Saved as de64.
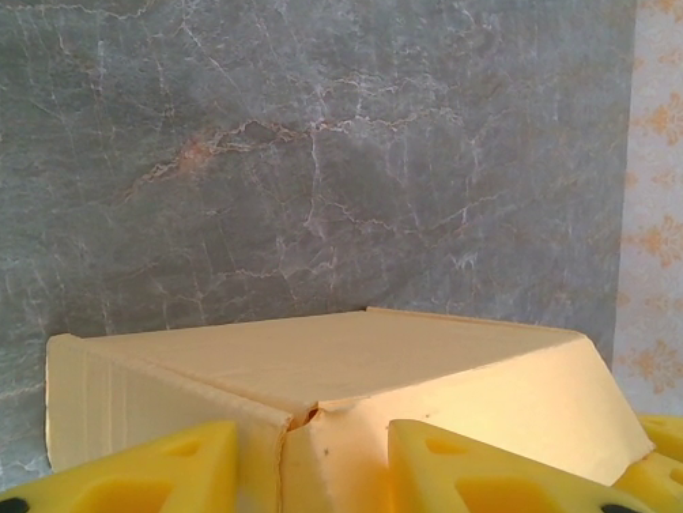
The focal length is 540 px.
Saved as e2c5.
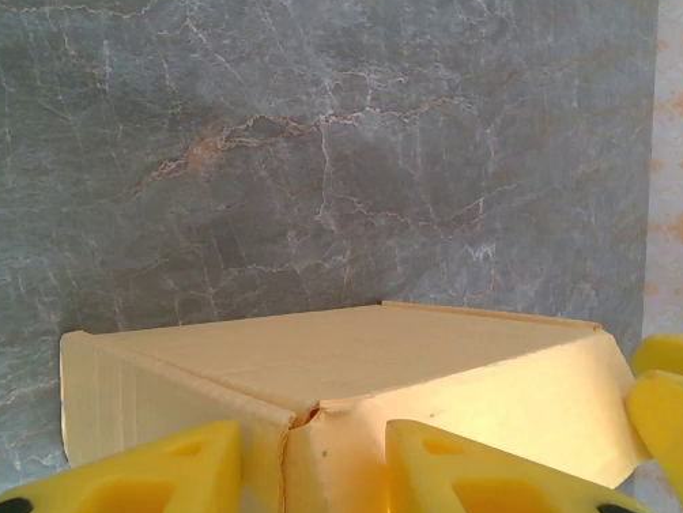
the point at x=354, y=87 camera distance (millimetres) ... 244
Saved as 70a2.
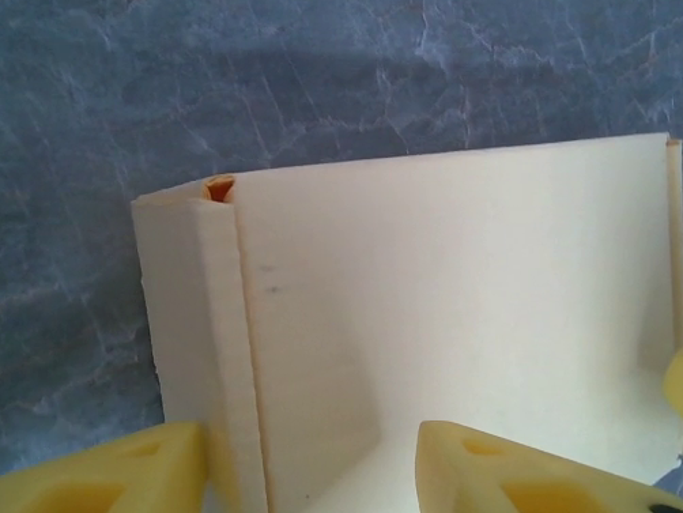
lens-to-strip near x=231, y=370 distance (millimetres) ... 84
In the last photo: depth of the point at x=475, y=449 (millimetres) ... 82
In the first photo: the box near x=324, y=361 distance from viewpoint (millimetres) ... 131
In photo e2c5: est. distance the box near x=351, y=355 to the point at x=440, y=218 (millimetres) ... 175
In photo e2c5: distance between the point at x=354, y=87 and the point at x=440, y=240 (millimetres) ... 101
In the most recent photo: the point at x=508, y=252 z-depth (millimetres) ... 121
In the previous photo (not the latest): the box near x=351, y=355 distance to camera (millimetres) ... 140
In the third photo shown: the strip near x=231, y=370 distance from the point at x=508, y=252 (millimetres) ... 68
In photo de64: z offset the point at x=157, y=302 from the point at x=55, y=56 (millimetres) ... 31
